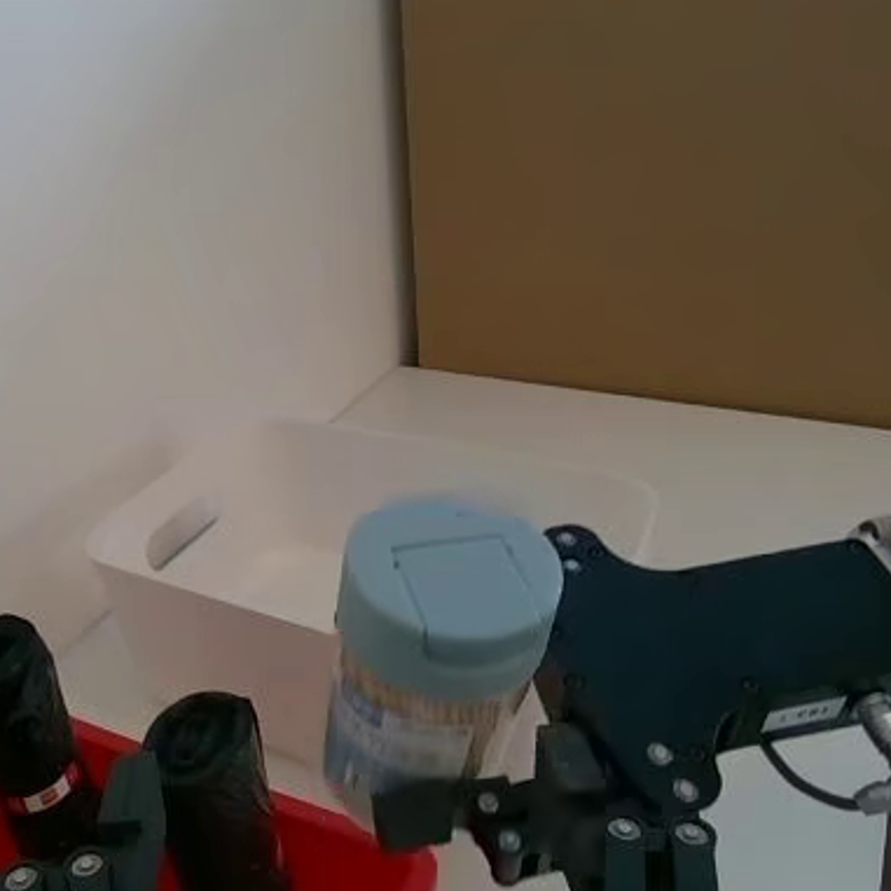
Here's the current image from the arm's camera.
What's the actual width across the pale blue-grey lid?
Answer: Something like 4.5 cm.
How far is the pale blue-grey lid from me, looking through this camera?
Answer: Maybe 19.5 cm.
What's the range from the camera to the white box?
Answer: It's roughly 65.2 cm from the lens.
